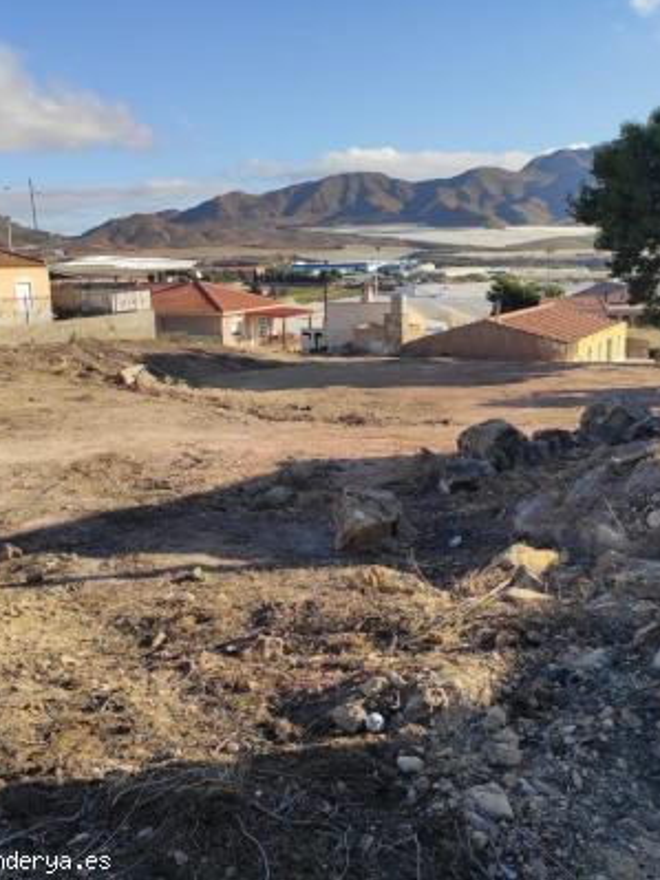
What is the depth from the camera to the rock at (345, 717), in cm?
462.1
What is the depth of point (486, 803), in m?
3.842
